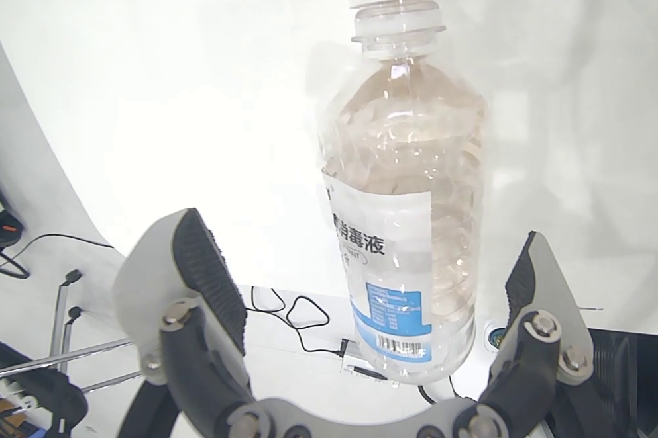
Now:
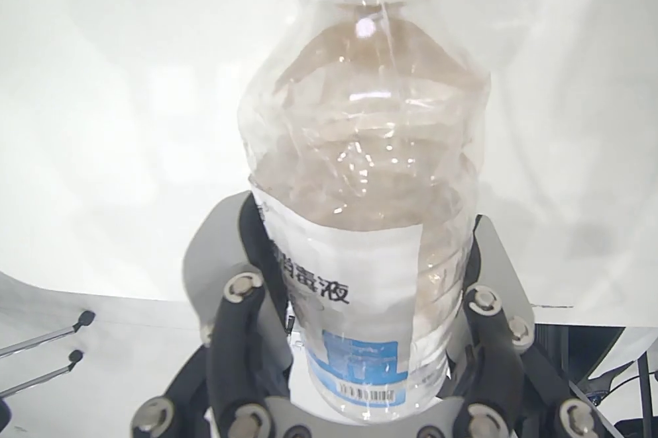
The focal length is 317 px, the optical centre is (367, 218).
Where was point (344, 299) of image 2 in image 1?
[381, 251]
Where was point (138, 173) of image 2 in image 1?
[240, 178]
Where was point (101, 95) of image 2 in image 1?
[223, 121]
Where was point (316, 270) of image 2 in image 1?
[362, 228]
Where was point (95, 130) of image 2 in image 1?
[215, 145]
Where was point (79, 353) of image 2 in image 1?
hidden
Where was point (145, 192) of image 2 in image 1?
[243, 193]
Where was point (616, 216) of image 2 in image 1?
[631, 216]
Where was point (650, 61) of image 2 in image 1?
[636, 80]
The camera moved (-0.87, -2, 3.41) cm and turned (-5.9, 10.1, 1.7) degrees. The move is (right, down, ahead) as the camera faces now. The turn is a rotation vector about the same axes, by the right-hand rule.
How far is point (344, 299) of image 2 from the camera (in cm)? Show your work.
Same point in image 1: (381, 251)
Lens distortion: small
Corrected for the turn = (381, 251) rotated by (5.9, -10.1, -1.7) degrees = (325, 219)
Parallax in y = 219 - 299 = -80 px
Pixels from centre = 219 - 218 = 1 px
Depth = (focal length * move down - pixels from centre * move ahead) / parallax = (317 * (-2) - 1 * 3.41) / (-80) = (-634 - 3.41) / (-80) = -637.41 / (-80) = 8.0 cm
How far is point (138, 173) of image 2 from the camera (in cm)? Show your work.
Same point in image 1: (240, 178)
Lens distortion: too large to triangulate
Estimated depth: about 13.3 cm
